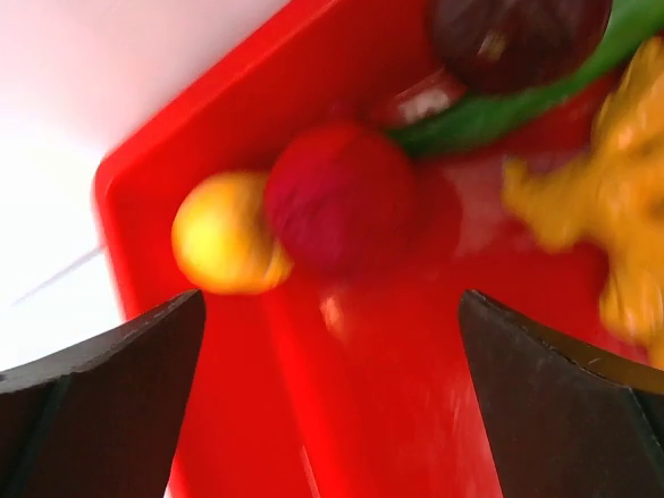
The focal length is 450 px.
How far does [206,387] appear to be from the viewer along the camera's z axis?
0.725ft

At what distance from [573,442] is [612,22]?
165mm

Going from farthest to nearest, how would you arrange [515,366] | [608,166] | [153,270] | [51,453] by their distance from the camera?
[153,270]
[608,166]
[515,366]
[51,453]

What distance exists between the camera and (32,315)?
42.0cm

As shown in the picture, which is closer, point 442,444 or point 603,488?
point 603,488

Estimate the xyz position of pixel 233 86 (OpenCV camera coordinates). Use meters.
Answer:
(-0.043, -0.072, 0.192)

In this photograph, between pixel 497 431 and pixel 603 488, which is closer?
pixel 603 488

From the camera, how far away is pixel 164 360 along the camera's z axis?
0.109 meters

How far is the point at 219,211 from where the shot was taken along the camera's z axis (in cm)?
20.9

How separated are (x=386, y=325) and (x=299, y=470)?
9.6 cm

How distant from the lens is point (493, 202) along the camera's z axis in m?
0.215

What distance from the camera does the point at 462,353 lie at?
0.740ft

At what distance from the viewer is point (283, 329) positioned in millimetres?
264

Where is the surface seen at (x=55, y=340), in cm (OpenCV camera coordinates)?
(-25.5, 8.4, 40.1)

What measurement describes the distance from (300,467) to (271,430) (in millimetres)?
29

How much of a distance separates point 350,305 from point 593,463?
0.604 ft

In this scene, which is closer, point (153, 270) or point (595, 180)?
point (595, 180)

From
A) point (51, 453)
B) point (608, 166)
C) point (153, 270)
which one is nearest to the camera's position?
point (51, 453)

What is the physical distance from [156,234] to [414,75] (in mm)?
156

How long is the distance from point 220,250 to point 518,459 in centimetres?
15.3

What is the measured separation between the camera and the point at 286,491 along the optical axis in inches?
9.21

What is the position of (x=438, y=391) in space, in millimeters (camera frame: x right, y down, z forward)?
(56, 74, 232)

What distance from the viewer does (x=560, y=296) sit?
204 millimetres
